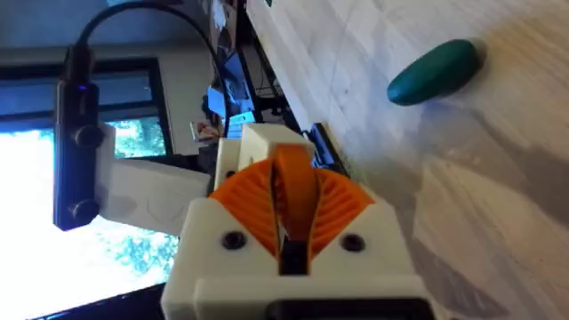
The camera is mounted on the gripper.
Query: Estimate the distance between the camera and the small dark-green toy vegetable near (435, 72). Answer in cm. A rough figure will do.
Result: Approximately 24 centimeters
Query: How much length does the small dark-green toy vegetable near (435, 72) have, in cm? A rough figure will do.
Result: Approximately 8 centimeters
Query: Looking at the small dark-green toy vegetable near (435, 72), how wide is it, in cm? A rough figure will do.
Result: Approximately 4 centimeters
